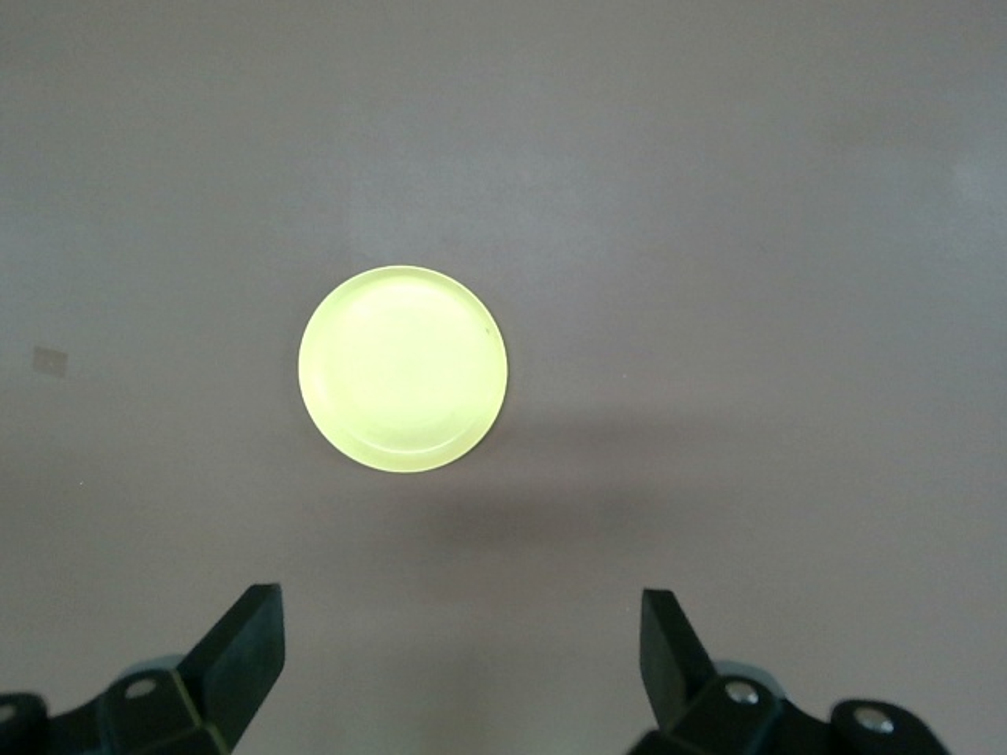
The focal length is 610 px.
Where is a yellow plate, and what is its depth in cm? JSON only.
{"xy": [403, 357], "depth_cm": 55.5}
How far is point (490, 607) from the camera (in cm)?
58.7
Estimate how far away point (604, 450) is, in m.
0.57
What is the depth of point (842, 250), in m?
0.55
